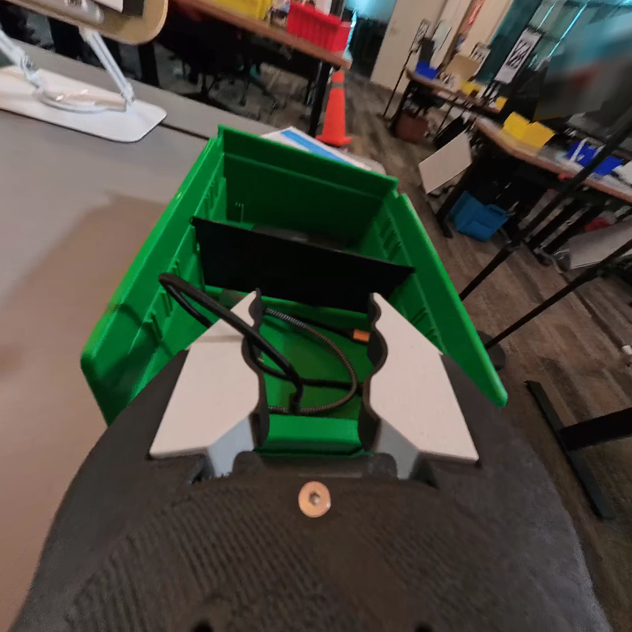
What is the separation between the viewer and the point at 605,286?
2512 millimetres

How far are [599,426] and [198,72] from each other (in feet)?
9.935

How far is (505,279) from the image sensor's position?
2036mm

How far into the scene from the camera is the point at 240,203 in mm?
331

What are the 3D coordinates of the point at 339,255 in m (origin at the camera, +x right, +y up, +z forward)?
(0.021, 0.054, 0.235)

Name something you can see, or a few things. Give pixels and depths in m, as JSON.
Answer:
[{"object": "bin", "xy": [143, 328], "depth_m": 0.146}, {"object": "divider", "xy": [294, 270], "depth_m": 0.248}, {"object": "desk", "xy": [51, 212], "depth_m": 0.273}]

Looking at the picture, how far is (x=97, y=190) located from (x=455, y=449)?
1.387ft

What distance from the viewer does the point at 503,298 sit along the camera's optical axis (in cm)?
185.5

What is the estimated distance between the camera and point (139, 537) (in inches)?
1.77

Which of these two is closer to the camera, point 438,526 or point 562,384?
point 438,526

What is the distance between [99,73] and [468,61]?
4.354 metres

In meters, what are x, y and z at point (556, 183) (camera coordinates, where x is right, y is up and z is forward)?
(1.663, 0.913, 1.831)

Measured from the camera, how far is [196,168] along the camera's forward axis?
21.2 centimetres

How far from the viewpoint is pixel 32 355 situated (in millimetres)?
189

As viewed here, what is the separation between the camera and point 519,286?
2.035m

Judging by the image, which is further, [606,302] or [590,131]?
[606,302]

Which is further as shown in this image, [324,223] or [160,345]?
[324,223]

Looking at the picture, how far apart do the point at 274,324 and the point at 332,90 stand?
3093mm
